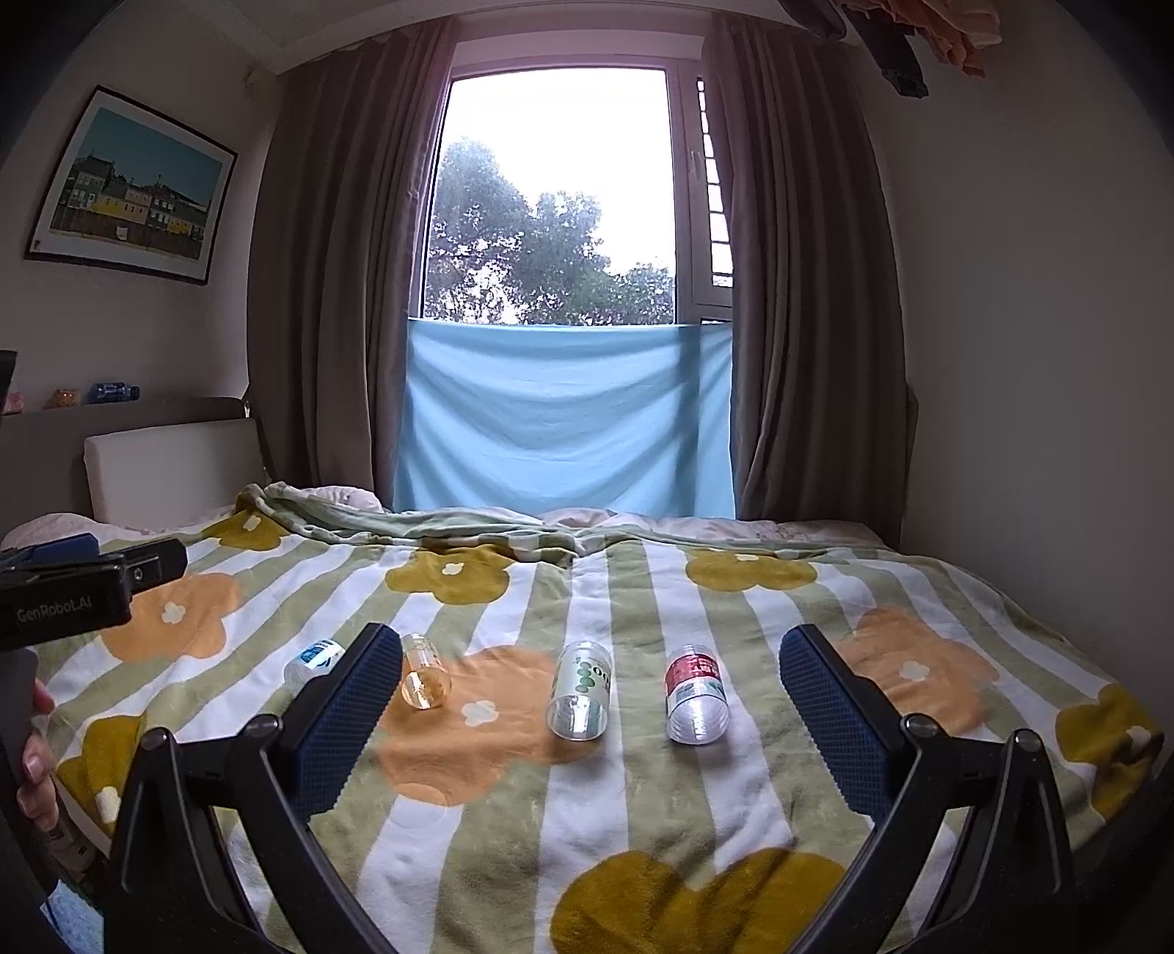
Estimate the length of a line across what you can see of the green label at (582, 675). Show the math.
Physical span: about 5.6 cm
Edges: (558, 671), (611, 681)
Span in pixels = sqrt((611 - 558)^2 + (681 - 671)^2) = 54 px
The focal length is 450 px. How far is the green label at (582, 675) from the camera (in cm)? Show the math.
Depth = focal length * physical span / span in pixels = 450 * 5.6 / 54 = 46.7 cm
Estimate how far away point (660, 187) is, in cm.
125.5
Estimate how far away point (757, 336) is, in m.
1.157
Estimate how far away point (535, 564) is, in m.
0.850
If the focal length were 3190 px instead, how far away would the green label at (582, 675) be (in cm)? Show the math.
Depth = focal length * physical span / span in pixels = 3190 * 5.6 / 54 = 330.8 cm
